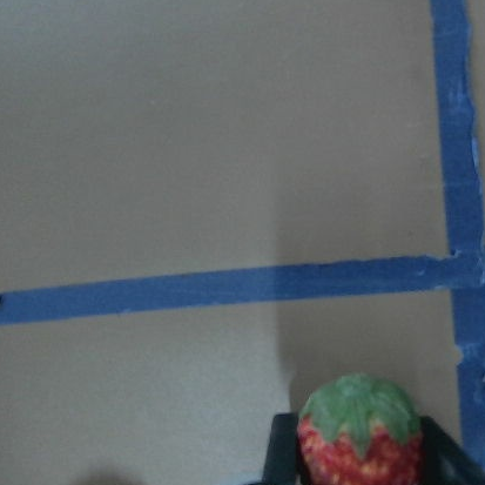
**Question:** How far is the strawberry at x=358, y=425 from where the fingertips are?
**Answer:** roughly 3.4 cm

